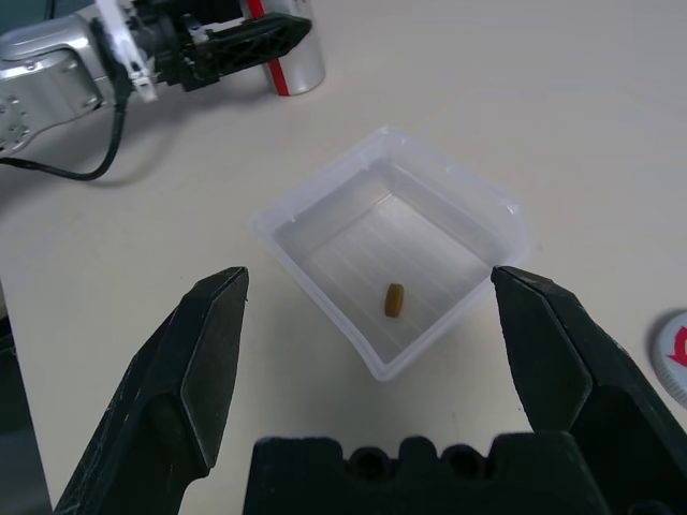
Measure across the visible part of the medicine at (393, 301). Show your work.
True size ≈ 1.9 cm
Edge pixels: (392, 316), (395, 283)
Size in pixels = √((395 − 392)² + (316 − 283)²) = 33 px
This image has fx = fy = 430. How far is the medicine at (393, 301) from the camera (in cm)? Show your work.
Depth = focal length × true size ÷ size in pixels = 430 × 1.9 ÷ 33 = 24.8 cm
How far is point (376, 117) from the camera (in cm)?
37.2
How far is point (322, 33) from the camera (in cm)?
49.3
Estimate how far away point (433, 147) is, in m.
0.332
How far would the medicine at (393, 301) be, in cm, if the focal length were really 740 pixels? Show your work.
Depth = focal length × true size ÷ size in pixels = 740 × 1.9 ÷ 33 = 42.6 cm
